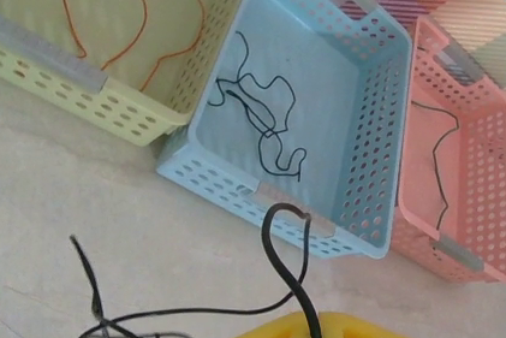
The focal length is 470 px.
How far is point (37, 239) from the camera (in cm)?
32.2
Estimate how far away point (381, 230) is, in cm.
43.6
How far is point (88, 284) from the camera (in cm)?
33.4
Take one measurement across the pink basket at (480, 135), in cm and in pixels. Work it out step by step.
Real size ≈ 31.5 cm
Edge pixels: (453, 41), (453, 280)
Apparent size = 280 - 41 = 239 px
